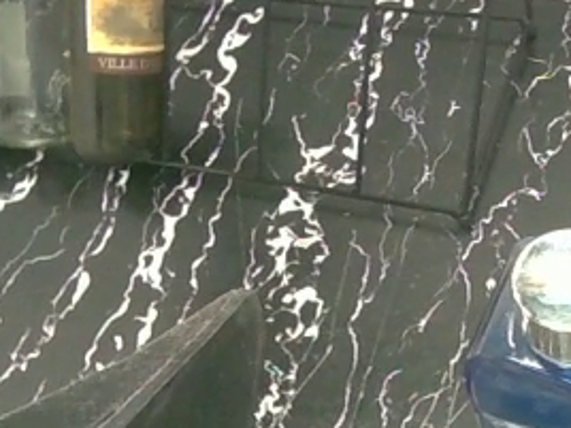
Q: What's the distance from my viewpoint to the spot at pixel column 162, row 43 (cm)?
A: 67.5 centimeters from the camera.
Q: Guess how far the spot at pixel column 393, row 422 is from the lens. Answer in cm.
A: 54.7 centimeters.
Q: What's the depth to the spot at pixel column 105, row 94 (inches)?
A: About 26.5 inches from the camera.
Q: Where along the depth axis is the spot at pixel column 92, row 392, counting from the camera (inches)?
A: The camera is 4.0 inches from the spot at pixel column 92, row 392.
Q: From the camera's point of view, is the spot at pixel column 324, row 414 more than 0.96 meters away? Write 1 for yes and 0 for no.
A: 0
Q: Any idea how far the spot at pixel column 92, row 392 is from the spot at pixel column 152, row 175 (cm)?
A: Close to 62.9 centimeters.
